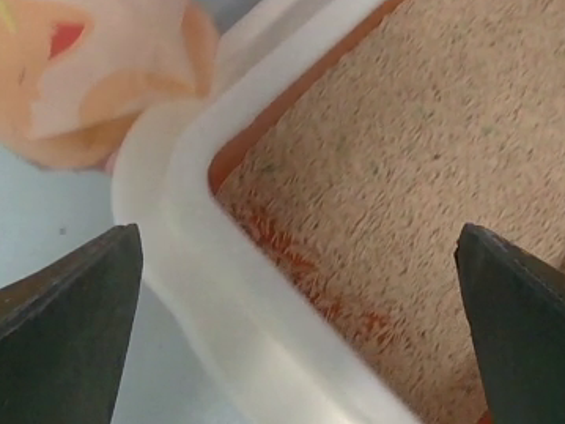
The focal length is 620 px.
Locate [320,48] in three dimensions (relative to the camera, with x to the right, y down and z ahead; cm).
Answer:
(1.3, -5.7, 21.0)

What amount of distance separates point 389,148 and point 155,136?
0.17 m

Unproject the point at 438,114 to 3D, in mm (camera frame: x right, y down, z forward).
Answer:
(96, -61, 376)

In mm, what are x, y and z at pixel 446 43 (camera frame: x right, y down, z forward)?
(103, -107, 381)

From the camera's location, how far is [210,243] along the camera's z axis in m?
0.20

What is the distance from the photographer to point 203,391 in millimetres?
360

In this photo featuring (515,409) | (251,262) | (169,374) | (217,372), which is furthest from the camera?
(169,374)

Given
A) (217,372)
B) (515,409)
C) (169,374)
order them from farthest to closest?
(169,374)
(217,372)
(515,409)

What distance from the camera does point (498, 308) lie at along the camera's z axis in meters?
0.12

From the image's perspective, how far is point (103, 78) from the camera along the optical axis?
23.0cm

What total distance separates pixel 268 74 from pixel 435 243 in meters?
0.20

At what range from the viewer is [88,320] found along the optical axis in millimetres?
117

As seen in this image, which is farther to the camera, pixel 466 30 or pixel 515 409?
pixel 466 30

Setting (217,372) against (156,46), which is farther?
(217,372)

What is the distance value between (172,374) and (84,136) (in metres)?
0.16

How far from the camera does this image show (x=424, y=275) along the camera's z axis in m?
0.37

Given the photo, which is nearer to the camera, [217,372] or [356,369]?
[356,369]

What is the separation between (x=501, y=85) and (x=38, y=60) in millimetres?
275

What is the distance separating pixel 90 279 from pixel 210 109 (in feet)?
0.32

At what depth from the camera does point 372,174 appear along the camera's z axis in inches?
14.53

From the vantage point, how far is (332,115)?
368mm

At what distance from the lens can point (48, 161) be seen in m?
0.29

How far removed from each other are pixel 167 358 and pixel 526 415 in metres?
0.28
